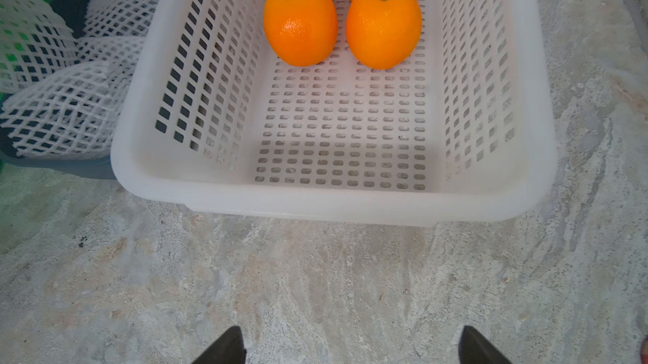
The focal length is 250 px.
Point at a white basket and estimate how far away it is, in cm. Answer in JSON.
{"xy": [424, 142], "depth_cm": 25.3}
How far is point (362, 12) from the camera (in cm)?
24.0
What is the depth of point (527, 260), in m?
0.220
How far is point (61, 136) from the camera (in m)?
0.239
